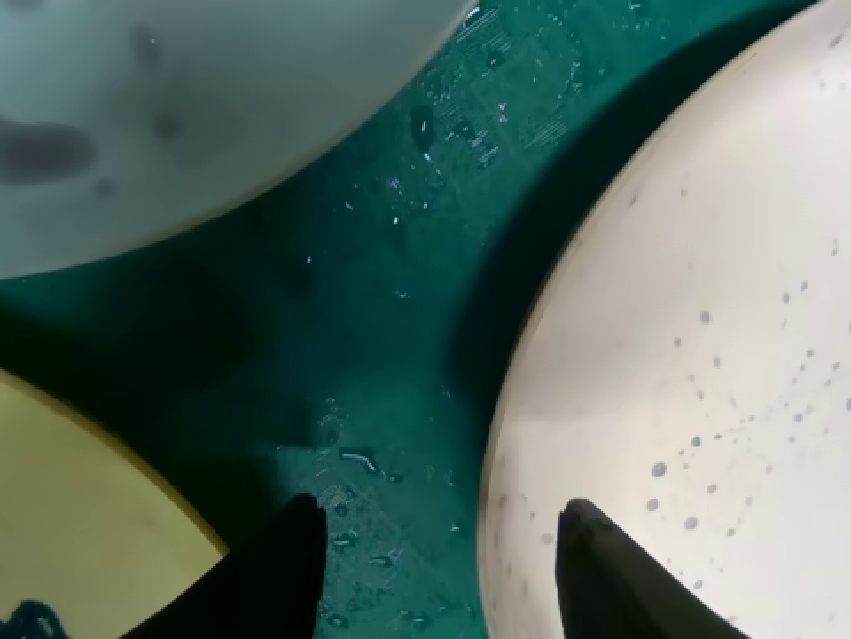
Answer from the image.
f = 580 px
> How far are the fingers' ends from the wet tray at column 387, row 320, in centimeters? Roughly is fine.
4 cm
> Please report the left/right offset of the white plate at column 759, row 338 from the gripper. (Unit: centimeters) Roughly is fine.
right 7 cm
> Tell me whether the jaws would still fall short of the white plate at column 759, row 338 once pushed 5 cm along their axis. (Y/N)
N
